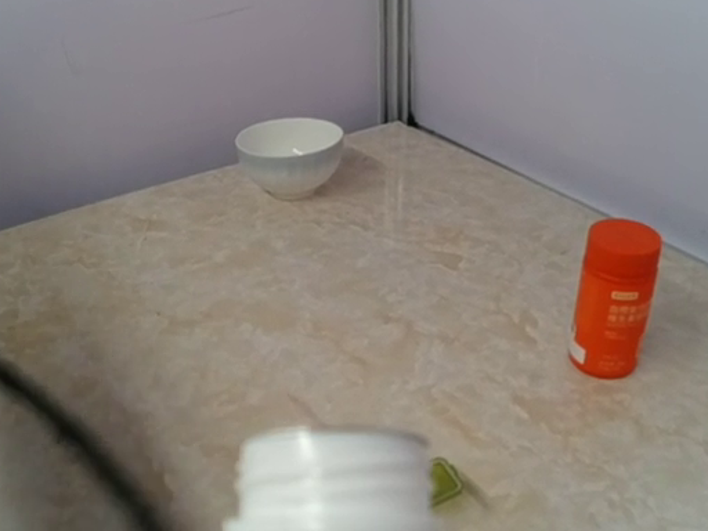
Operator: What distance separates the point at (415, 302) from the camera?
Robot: 595 mm
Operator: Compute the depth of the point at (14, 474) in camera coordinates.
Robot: 428 mm
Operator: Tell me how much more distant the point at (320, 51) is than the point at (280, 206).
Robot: 171 mm
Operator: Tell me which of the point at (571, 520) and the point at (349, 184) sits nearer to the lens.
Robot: the point at (571, 520)
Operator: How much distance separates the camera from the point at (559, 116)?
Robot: 786 mm
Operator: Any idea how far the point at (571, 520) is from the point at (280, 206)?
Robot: 470 mm
